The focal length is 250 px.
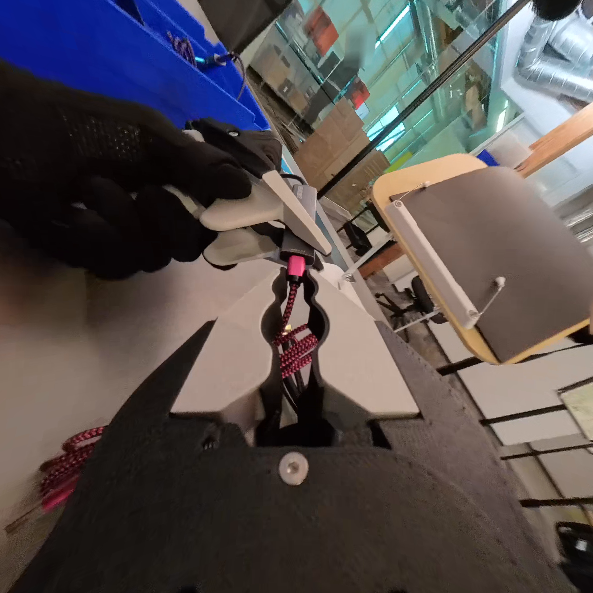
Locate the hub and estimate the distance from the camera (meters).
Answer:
(296, 248), 0.154 meters

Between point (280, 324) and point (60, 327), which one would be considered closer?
point (280, 324)

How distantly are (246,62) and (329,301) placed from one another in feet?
18.86

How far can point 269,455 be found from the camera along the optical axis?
51mm

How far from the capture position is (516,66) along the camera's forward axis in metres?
2.95

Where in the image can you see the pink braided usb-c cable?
(288, 304)

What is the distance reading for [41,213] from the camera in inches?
5.44

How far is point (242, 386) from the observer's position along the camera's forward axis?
0.229 feet

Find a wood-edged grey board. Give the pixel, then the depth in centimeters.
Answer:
(481,256), 37.6 centimeters

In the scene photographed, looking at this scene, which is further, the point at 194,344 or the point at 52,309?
the point at 52,309

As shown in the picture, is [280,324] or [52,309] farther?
[52,309]

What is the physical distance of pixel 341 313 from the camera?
9.8 cm

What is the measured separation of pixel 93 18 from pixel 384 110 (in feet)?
19.71

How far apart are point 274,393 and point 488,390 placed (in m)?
4.91

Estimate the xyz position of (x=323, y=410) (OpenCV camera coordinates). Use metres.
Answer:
(0.008, 0.034, 0.074)

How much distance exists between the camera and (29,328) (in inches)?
5.69

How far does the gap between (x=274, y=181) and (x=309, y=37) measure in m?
5.94

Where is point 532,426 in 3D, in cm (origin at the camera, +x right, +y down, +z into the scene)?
(331.7, 183.1, 349.0)

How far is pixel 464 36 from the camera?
10.025ft

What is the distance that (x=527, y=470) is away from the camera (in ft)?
12.16
